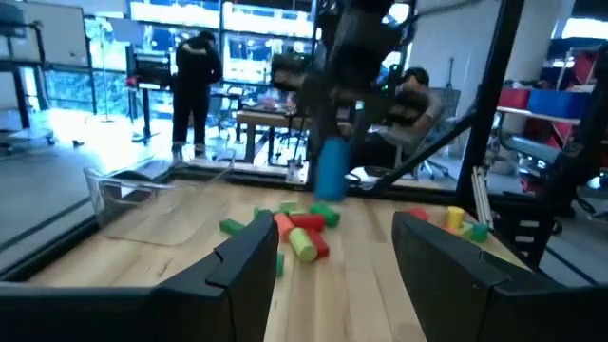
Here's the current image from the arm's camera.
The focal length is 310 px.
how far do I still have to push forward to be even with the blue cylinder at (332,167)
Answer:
19.6 cm
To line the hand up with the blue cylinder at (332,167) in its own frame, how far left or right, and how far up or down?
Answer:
1.5 cm right, 4.4 cm down
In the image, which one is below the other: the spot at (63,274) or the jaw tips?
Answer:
the spot at (63,274)
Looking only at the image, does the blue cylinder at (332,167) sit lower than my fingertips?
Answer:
no
